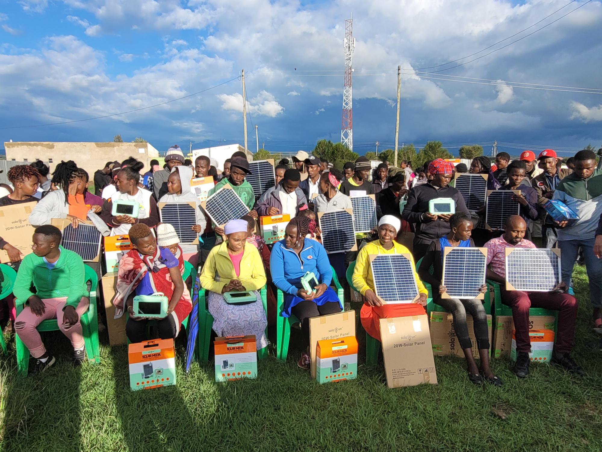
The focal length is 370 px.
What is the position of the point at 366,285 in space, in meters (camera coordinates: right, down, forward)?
(0.76, 0.69, 4.26)

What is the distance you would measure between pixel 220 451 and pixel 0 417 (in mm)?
1872

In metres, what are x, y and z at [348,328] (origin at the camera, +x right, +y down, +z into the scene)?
(0.51, 1.09, 3.90)

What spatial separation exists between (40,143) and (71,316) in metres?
35.3

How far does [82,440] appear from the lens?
296 centimetres

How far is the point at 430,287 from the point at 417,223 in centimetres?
101

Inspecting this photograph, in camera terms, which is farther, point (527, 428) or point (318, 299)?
point (318, 299)

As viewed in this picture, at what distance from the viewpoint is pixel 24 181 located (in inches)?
195

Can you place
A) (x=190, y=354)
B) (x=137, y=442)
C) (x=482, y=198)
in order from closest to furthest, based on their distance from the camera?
(x=137, y=442)
(x=190, y=354)
(x=482, y=198)

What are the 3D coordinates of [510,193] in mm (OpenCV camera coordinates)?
(3020, -468, 5281)

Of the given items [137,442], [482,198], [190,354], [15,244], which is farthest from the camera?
[482,198]

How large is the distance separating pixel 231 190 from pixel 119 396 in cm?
287

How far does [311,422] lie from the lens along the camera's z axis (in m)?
3.17

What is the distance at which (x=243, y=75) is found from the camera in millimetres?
26422

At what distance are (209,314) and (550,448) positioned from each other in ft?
11.0

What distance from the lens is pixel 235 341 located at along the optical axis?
12.3 feet

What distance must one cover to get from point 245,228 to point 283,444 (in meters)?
2.17

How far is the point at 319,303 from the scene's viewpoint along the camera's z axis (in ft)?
14.0

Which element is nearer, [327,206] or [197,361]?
[197,361]

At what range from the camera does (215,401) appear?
343 centimetres

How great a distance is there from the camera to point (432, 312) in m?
4.21

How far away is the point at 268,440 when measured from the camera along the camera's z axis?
9.80 ft
